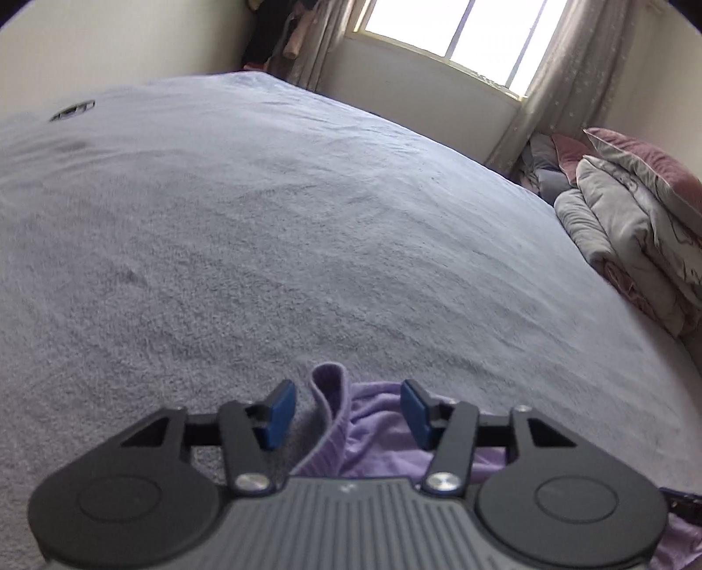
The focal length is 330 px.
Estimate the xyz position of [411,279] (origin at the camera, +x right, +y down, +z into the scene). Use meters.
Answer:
(0.060, -0.027, 0.304)

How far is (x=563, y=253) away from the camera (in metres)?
0.68

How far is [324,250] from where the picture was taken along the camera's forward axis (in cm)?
29.4

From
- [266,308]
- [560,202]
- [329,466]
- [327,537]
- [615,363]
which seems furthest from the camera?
[560,202]

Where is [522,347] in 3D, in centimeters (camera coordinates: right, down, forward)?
(17.4, 3.9, 29.4)

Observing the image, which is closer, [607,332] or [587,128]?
[607,332]

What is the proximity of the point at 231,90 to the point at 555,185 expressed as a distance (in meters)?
1.71

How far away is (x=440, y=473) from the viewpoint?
0.211 ft

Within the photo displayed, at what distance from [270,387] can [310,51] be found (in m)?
2.38

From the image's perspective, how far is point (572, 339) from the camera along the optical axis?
1.167 ft

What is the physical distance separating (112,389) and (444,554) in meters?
0.16

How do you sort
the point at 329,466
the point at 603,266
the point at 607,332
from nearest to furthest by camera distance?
the point at 329,466, the point at 607,332, the point at 603,266

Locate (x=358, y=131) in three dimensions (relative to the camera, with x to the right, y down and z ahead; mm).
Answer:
(30, -488, 811)

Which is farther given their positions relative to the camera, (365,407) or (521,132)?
(521,132)

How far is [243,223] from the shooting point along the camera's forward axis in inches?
11.10

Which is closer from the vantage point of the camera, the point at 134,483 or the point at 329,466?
the point at 134,483

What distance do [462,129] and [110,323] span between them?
8.173 feet

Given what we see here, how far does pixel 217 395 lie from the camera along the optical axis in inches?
6.14

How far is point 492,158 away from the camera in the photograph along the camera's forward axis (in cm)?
204.1

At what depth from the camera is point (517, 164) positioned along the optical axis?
76.27 inches

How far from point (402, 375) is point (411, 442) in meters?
0.05

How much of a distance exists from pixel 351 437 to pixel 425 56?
2.52 meters

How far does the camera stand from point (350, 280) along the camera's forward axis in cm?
27.0
